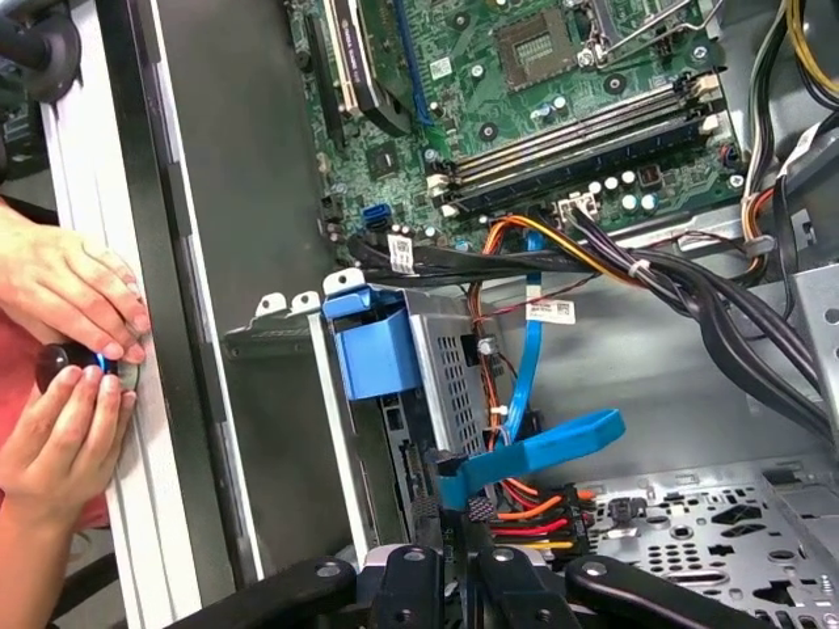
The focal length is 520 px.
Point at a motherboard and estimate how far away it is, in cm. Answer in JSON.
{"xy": [462, 114], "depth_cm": 32.6}
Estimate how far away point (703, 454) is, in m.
0.293
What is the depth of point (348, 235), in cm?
35.6
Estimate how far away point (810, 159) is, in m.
0.188
